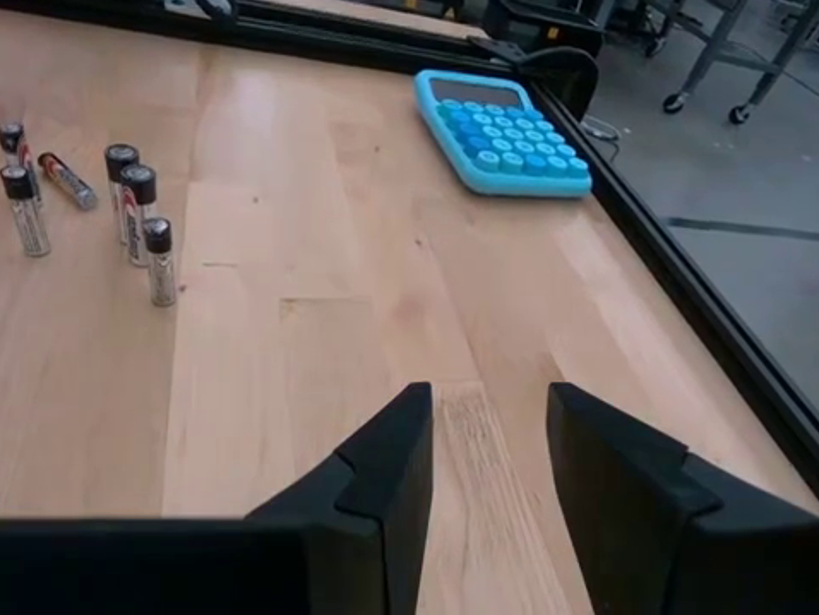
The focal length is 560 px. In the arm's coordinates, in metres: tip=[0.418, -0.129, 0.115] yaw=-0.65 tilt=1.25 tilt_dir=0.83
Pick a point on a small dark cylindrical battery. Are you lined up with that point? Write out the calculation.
Small dark cylindrical battery: at (14, 175)
Going straight down, the gripper lands: below the image
Offset right in the image ≈ -0.176 m
Offset up in the image ≈ 0.140 m
Image right, in the arm's axes = (cos(yaw), sin(yaw)) = (cos(-0.65), sin(-0.65)) = (0.796, -0.605)
Image up, in the arm's axes = (-sin(yaw), cos(yaw)) = (0.605, 0.796)
Move = offset right * image right + offset up * image up = -0.176 * (0.796, -0.605) + 0.140 * (0.605, 0.796) = (-0.055, 0.218) m
Target = tip + move = (0.418, -0.129) + (-0.055, 0.218) = (0.363, 0.089) m
Length of the move = sqrt((-0.055)^2 + 0.218^2) = 0.225 m
Lined up (within 0.02 m)? 0.225 >= 0.02, so no
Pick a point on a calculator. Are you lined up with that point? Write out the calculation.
Calculator: at (513, 158)
Going straight down, the gripper lands: below the image
Offset right in the image ≈ 0.065 m
Offset up in the image ≈ 0.302 m
Image right, in the arm's axes = (cos(yaw), sin(yaw)) = (cos(-0.65), sin(-0.65)) = (0.796, -0.605)
Image up, in the arm's axes = (-sin(yaw), cos(yaw)) = (0.605, 0.796)
Move = offset right * image right + offset up * image up = 0.065 * (0.796, -0.605) + 0.302 * (0.605, 0.796) = (0.234, 0.201) m
Target = tip + move = (0.418, -0.129) + (0.234, 0.201) = (0.652, 0.072) m
Length of the move = sqrt(0.234^2 + 0.201^2) = 0.308 m
Lined up (within 0.02 m)? 0.308 >= 0.02, so no
